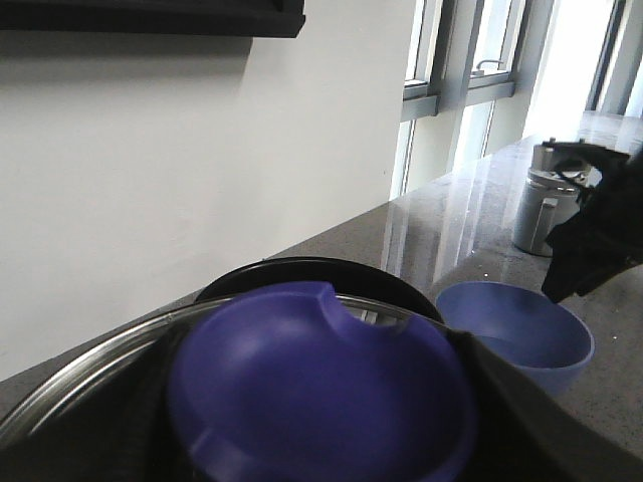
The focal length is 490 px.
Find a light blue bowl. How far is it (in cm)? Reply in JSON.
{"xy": [525, 328], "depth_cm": 53.7}
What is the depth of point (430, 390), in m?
0.09
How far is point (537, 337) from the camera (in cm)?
52.6
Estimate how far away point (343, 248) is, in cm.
73.6
